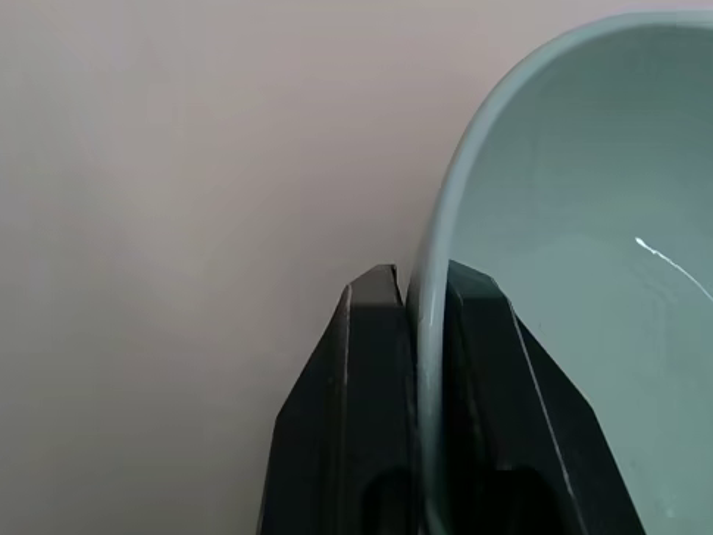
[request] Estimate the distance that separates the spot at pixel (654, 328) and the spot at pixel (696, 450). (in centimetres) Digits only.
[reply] 2.7
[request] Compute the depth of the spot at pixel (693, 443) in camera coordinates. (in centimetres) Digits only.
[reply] 12.5
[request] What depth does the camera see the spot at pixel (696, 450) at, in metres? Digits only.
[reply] 0.125
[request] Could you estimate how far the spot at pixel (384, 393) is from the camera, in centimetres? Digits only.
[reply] 6.1
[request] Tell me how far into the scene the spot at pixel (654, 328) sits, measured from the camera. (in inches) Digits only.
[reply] 5.1
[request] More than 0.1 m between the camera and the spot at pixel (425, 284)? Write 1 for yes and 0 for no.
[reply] 0
